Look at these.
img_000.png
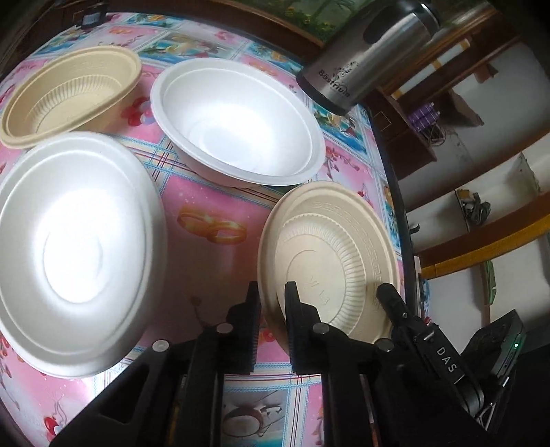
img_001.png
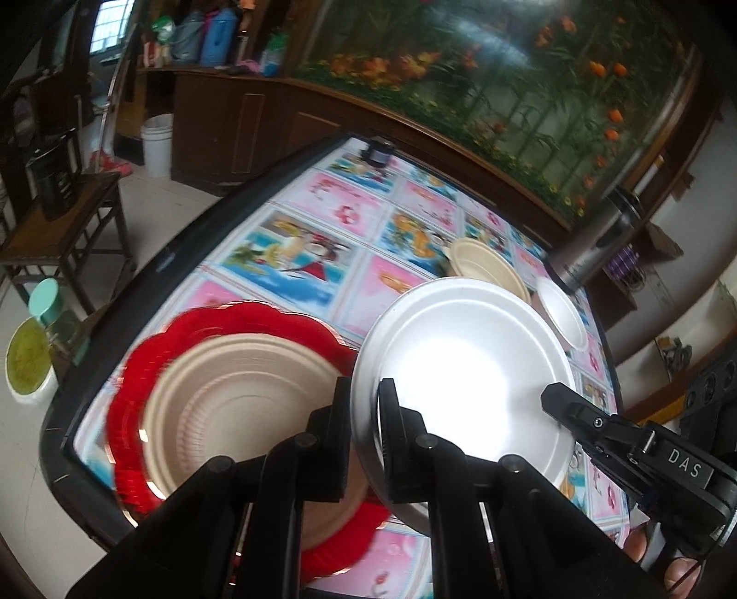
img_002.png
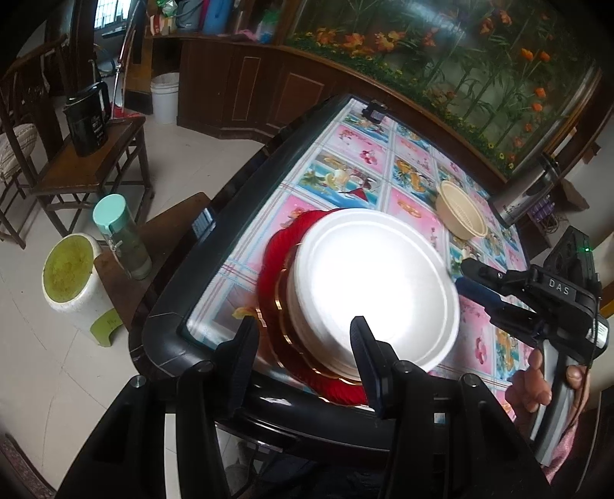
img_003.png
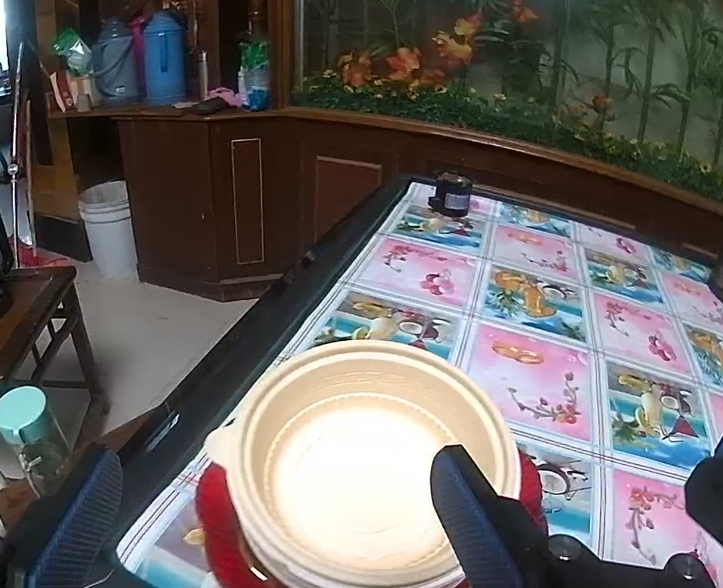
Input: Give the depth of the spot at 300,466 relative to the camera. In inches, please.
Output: Depth: 9.5 inches.
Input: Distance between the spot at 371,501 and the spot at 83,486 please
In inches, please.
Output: Straight line: 7.1 inches.
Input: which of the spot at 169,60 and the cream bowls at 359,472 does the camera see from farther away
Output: The spot at 169,60 is deeper.
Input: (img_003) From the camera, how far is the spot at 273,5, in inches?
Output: It's roughly 51.9 inches from the lens.
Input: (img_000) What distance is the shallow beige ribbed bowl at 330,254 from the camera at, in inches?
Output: Close to 7.2 inches.
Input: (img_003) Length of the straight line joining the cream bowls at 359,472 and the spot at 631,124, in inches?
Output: 58.0 inches or so.
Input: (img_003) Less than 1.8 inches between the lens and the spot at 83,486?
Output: No
